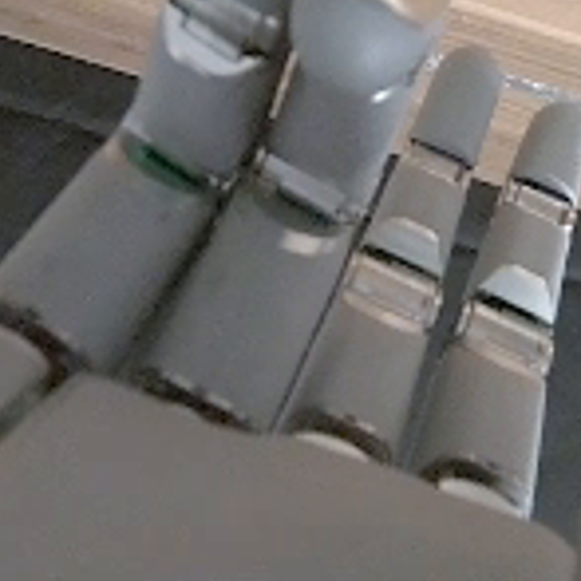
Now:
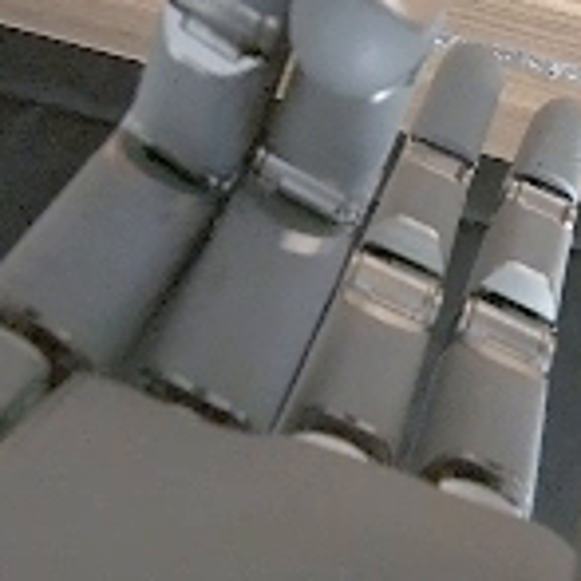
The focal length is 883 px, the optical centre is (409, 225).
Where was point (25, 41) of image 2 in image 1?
out of view
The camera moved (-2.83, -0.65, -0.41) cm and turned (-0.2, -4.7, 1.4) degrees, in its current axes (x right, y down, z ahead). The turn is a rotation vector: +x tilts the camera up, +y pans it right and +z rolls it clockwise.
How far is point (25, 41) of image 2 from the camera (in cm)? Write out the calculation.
Match in image 1: out of view, so can't triangulate
Depth ~ 71.9 cm
